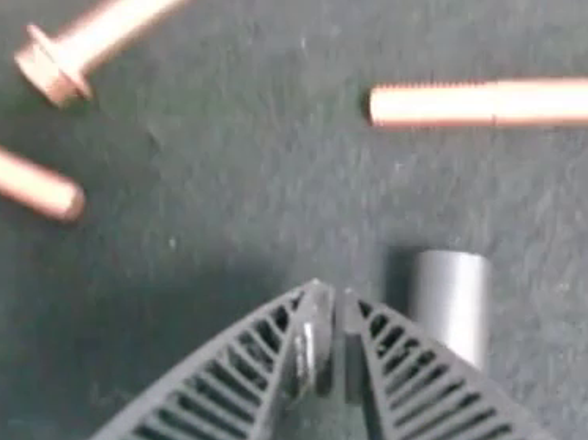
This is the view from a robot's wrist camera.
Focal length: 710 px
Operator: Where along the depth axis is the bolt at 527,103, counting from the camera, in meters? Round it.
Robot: About 0.17 m
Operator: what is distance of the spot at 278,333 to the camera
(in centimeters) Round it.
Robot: About 12 cm
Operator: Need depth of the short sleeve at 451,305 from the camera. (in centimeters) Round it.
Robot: About 15 cm
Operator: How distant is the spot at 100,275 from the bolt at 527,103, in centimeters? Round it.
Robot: About 11 cm
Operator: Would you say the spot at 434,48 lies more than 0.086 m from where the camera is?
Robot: Yes
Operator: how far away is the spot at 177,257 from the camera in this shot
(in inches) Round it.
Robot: About 7 in
